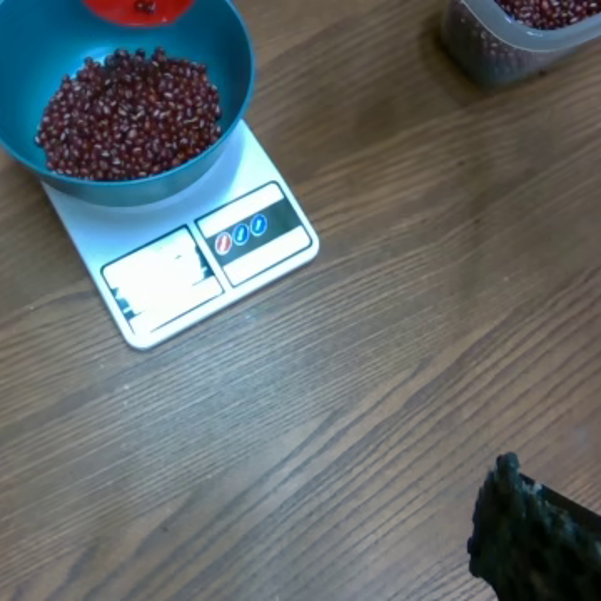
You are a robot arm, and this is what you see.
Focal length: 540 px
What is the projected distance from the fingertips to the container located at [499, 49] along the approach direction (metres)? about 0.371 metres
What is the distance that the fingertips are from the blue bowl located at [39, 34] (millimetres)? about 358 millimetres
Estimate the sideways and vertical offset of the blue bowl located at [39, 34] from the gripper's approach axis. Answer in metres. left 0.126 metres / up 0.074 metres
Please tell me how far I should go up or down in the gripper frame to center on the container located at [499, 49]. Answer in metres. up 0.065 metres
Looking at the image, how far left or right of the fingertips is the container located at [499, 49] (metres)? right 0.201 metres
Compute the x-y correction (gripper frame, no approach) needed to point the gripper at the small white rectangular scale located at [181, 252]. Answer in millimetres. left 33 millimetres / down 62 millimetres
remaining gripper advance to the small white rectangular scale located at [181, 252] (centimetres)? about 28.0 centimetres
